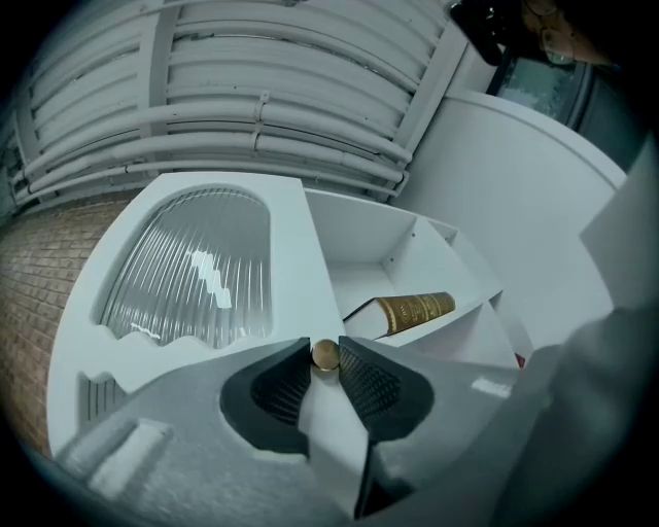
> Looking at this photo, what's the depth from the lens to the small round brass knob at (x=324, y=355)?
10.4 cm from the camera.
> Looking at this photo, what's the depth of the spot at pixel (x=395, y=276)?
55.6 cm from the camera.
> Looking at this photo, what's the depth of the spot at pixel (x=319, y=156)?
77.8 cm from the camera.
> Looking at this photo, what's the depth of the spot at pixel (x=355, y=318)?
20.4 cm from the camera.
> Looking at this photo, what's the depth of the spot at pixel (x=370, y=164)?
87.3 cm from the camera.
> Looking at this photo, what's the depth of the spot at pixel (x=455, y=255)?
36.6 cm from the camera.
